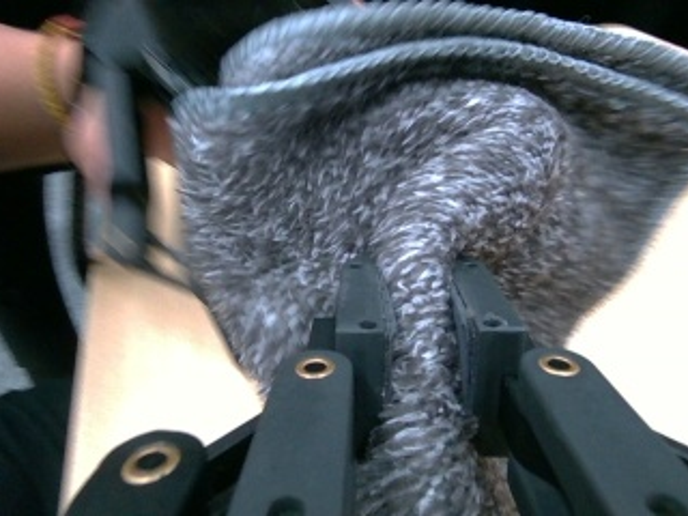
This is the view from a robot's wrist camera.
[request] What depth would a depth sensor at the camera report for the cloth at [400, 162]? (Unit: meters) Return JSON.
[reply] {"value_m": 0.095}
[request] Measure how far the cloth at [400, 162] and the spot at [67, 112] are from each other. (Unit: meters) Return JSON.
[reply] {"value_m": 0.220}
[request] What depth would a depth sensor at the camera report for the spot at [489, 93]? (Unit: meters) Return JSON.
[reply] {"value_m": 0.091}
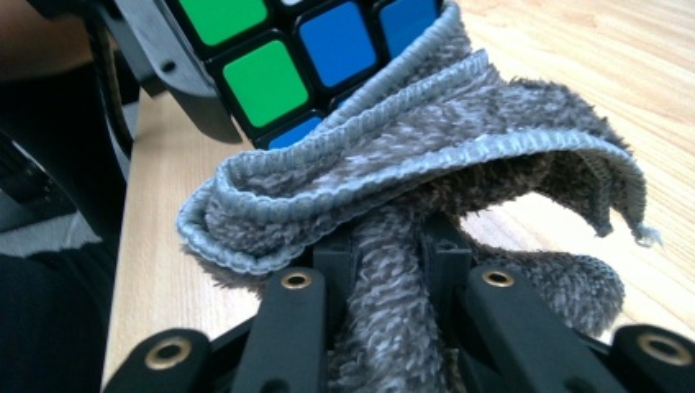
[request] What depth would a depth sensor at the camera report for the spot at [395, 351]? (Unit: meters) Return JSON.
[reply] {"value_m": 0.063}
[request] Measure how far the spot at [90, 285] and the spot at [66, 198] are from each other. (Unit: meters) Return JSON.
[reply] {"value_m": 1.226}
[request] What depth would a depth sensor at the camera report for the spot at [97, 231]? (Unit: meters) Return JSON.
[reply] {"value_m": 0.462}
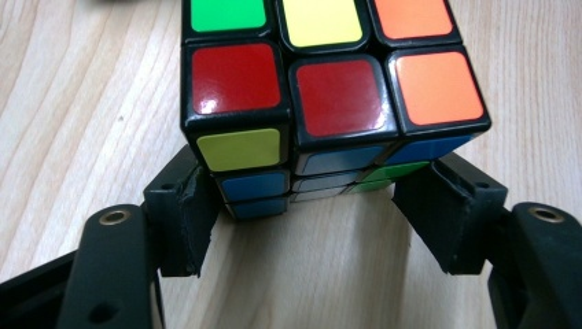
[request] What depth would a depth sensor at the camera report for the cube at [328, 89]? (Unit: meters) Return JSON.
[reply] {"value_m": 0.055}
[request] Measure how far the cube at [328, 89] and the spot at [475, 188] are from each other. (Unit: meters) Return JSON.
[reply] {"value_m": 0.038}
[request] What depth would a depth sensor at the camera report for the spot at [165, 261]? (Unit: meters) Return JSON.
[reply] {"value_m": 0.067}
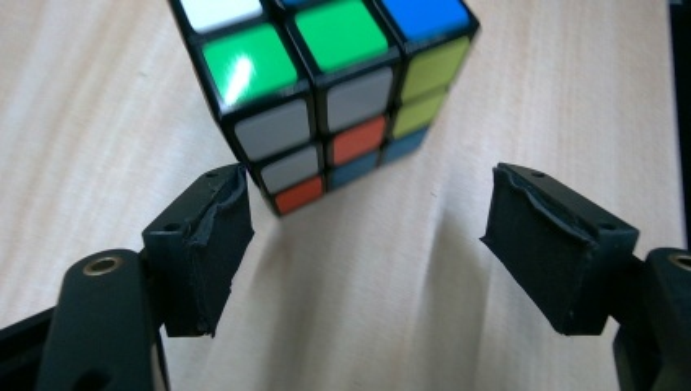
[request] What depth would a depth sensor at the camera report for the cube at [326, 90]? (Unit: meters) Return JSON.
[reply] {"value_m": 0.061}
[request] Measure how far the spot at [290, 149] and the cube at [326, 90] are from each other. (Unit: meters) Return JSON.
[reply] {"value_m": 0.017}
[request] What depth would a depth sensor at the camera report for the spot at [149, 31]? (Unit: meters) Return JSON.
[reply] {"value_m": 0.140}
